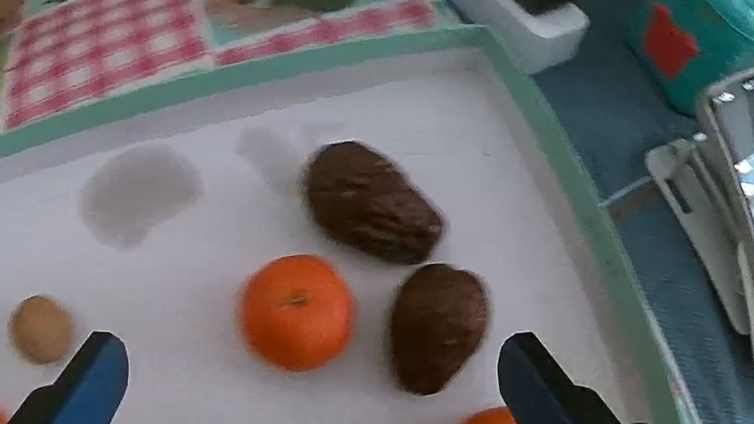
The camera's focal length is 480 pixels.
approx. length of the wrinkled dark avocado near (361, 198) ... 0.053 metres
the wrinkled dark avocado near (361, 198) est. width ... 0.033 metres
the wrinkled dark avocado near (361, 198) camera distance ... 0.163 metres
